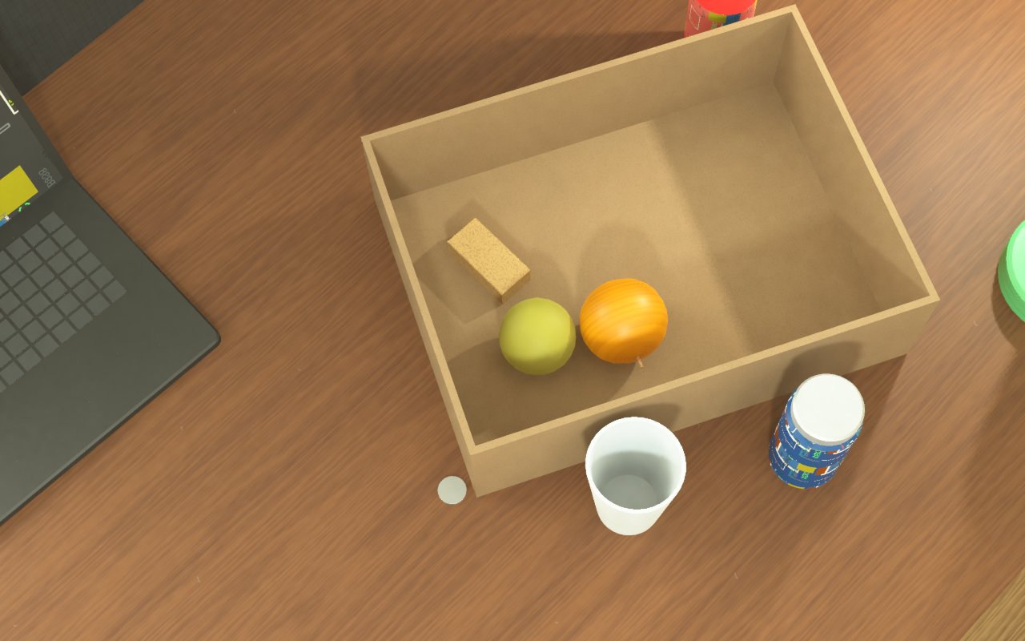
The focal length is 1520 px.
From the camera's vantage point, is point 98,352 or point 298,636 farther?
point 98,352

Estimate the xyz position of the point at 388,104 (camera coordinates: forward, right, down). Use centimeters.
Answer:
(144.2, -11.8, -20.5)

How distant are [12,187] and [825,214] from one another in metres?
0.734

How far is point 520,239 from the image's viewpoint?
1.382 meters

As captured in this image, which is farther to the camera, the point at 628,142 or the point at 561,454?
the point at 628,142

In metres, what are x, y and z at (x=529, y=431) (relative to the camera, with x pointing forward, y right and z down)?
(1.189, 0.014, 0.087)

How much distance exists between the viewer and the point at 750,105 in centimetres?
143.0

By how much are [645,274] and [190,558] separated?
46.9 centimetres

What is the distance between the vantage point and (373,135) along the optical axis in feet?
4.241

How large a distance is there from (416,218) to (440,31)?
0.669ft

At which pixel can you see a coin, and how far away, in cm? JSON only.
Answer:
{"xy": [452, 489], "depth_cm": 129.4}

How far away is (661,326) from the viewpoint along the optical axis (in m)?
1.287

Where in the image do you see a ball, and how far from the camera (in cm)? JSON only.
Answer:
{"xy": [537, 336], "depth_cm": 127.6}

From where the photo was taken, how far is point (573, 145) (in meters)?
1.418

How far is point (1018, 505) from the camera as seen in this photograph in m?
1.281

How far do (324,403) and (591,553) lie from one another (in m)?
0.267

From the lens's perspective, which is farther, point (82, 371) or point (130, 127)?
point (130, 127)

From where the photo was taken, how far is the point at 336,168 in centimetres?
141.7

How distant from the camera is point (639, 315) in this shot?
1.272 meters
